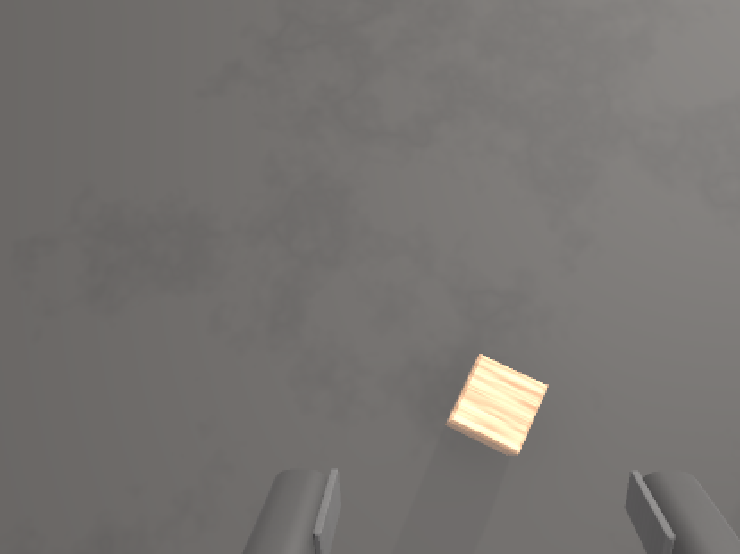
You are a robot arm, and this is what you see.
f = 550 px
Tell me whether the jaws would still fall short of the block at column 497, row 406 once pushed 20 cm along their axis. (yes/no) No
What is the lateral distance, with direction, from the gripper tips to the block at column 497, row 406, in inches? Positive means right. 0.5
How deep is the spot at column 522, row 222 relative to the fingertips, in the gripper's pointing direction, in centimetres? 14.0
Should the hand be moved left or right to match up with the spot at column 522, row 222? right
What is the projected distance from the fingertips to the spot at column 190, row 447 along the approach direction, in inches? 3.3
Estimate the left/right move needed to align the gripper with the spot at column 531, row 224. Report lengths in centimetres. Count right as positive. 3.1
